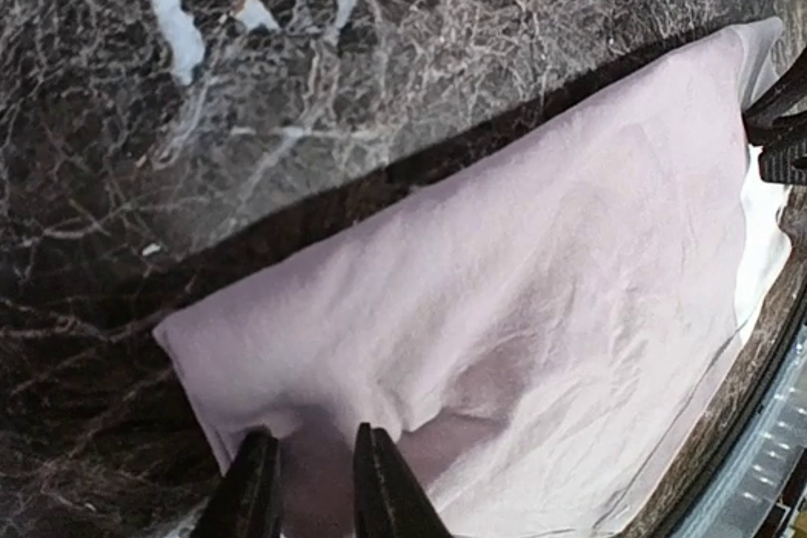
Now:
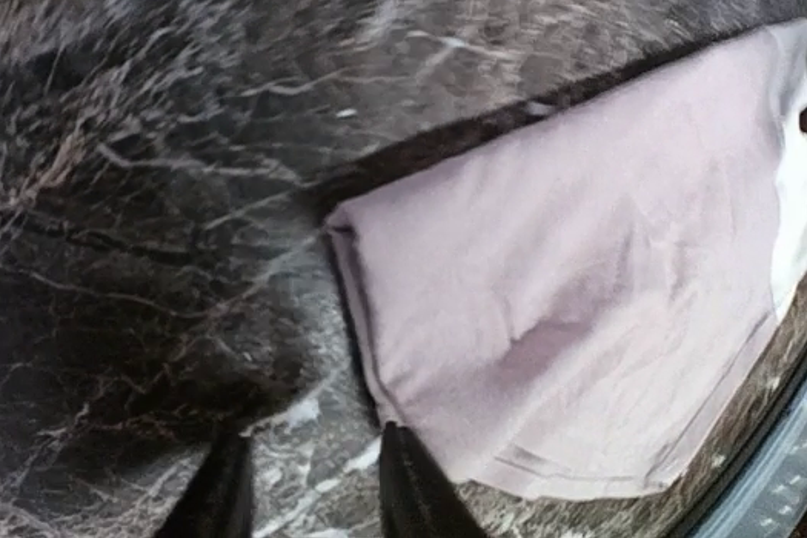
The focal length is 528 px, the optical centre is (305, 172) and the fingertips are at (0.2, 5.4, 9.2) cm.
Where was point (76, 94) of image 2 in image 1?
out of view
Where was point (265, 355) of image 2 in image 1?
[109, 505]
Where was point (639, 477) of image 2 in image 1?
[585, 528]
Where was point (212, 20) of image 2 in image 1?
out of view
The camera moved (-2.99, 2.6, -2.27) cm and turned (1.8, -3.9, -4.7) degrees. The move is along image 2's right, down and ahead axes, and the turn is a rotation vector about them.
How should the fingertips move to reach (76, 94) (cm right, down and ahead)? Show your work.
In image 1: out of view, so can't triangulate
Estimated depth ≈ 9.1 cm
Right of the camera ≈ -4.3 cm
Down from the camera ≈ -1.5 cm
Offset = (right, down, depth) − fingertips = (-4.3, -1.5, 9.1) − (0.2, 5.4, 9.2) = (-4.5, -6.9, -0.1) cm
Between the fingers? no
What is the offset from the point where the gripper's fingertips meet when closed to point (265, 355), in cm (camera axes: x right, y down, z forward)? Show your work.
In image 1: (109, 505)
Lens distortion: too large to triangulate
Estimated depth ≈ 10.9 cm
Right of the camera = (x − centre x) × depth ÷ focal length = (265 − 305) × 10.9 ÷ 528 = -0.8 cm
Down from the camera = (y − centre y) × depth ÷ focal length = (355 − 172) × 10.9 ÷ 528 = 3.8 cm
Offset = (right, down, depth) − fingertips = (-0.8, 3.8, 10.9) − (0.2, 5.4, 9.2) = (-1.0, -1.6, 1.7) cm
Between the fingers? no
